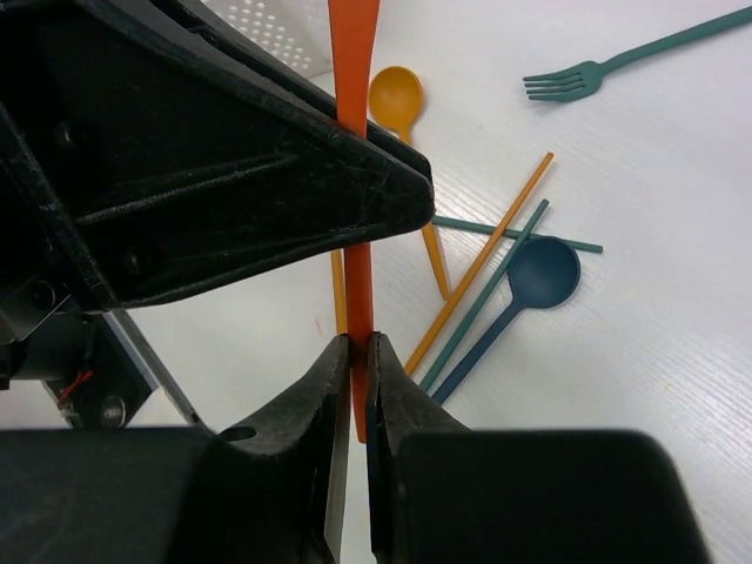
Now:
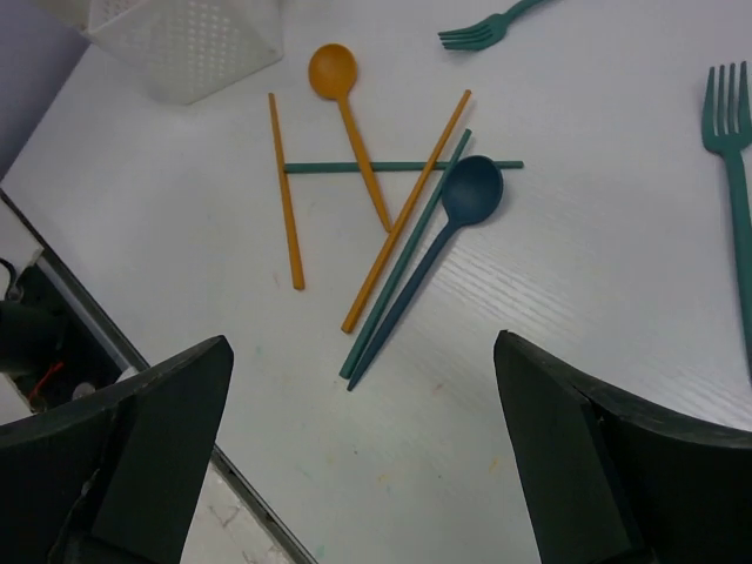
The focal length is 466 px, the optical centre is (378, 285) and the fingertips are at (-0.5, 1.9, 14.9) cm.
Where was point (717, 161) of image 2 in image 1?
out of view
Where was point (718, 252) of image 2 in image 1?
out of view
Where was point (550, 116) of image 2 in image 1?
[642, 198]
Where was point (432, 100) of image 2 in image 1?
[508, 152]
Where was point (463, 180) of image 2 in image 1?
[534, 260]
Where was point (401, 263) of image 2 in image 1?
[457, 338]
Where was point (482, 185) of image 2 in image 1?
[554, 269]
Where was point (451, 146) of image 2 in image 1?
[525, 213]
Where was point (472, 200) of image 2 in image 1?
[541, 283]
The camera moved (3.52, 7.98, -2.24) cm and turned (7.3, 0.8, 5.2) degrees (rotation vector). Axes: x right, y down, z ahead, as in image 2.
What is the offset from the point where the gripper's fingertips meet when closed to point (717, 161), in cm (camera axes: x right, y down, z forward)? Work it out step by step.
Same point in image 1: out of view, so can't triangulate
Estimated depth: about 25.5 cm
Right of the camera: about 18.8 cm
Down from the camera: about -6.9 cm
From the fingertips = (right, down, depth) - fingertips = (18.8, -6.9, 25.5) - (-0.5, 1.9, 14.9) = (19.3, -8.8, 10.6) cm
Between the fingers? no
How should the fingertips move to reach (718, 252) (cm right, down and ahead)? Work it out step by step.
Same point in image 1: out of view, so can't triangulate
Estimated depth: about 24.4 cm
Right of the camera: about 18.1 cm
Down from the camera: about -1.7 cm
From the fingertips = (right, down, depth) - fingertips = (18.1, -1.7, 24.4) - (-0.5, 1.9, 14.9) = (18.6, -3.6, 9.5) cm
Between the fingers? no
